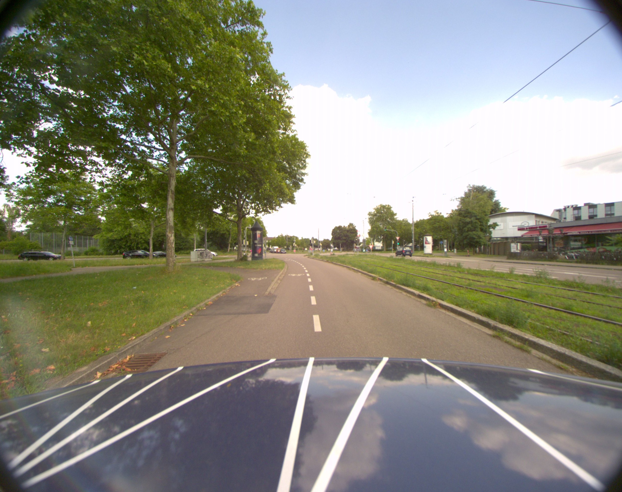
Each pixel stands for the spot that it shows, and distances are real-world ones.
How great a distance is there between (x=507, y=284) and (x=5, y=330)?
14.6 meters

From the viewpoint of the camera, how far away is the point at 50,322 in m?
4.52

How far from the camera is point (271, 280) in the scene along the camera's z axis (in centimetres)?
1060

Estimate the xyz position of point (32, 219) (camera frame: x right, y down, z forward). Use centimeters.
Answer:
(-3323, -344, 2591)

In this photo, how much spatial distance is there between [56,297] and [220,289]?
4516mm

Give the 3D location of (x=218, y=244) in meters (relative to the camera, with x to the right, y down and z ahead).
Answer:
(-28.33, -1.04, 66.24)

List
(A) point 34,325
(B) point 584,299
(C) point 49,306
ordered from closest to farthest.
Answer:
(A) point 34,325 → (C) point 49,306 → (B) point 584,299

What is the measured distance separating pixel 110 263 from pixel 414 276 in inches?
1199

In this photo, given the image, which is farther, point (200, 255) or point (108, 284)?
point (200, 255)

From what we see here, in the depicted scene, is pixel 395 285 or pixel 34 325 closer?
pixel 34 325

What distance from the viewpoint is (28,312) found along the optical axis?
16.5 ft

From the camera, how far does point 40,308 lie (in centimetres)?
534

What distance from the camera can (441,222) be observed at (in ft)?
205

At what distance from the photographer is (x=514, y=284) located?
9271 mm

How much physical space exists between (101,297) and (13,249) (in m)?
71.4

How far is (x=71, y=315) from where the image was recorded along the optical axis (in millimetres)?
4893

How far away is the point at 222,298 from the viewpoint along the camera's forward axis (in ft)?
24.0

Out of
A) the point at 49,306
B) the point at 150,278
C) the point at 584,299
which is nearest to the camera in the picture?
the point at 49,306

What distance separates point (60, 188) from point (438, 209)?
7793 cm

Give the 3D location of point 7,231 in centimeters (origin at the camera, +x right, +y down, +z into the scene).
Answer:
(-9183, -495, 6582)

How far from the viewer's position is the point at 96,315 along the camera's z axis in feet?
16.2

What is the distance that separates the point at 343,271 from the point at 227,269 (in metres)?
8.62

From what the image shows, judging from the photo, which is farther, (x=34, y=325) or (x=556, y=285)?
(x=556, y=285)
